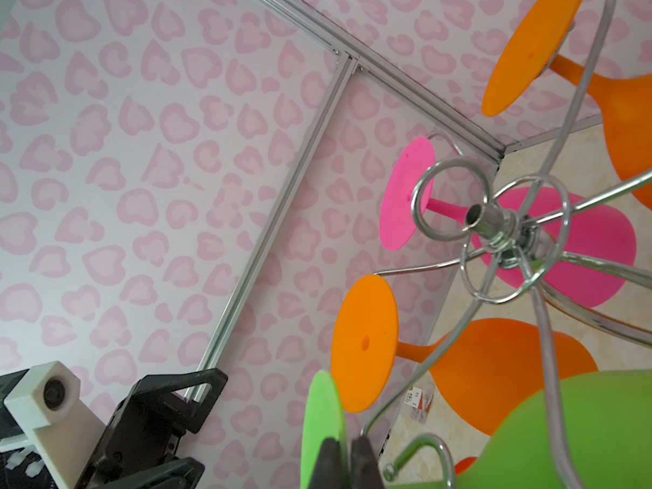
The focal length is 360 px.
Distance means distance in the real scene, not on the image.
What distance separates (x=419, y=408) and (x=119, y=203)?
26.19 inches

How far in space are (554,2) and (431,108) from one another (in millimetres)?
645

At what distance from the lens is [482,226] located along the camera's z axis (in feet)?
0.481

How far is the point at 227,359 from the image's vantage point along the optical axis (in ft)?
2.453

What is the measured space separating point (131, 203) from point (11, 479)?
51.2 centimetres

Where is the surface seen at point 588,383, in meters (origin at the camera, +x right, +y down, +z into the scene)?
(0.106, 0.053, 0.140)

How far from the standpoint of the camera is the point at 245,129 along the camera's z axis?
29.30 inches

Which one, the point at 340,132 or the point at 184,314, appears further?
the point at 340,132

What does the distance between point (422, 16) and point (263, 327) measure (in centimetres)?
62.0

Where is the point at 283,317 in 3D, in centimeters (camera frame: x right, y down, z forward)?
(-8.9, 14.7, 77.0)

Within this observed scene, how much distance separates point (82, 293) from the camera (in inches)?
27.26

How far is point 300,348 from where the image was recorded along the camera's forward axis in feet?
2.556

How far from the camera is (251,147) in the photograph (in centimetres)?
74.8

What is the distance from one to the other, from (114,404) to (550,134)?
0.971 metres

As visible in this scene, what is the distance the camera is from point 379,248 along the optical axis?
31.89 inches

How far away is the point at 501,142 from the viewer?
32.23 inches

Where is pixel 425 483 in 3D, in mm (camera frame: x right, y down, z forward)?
(35, 78, 122)

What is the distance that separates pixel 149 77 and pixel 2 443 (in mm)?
630

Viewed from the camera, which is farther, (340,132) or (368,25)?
(340,132)

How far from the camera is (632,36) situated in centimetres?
46.4
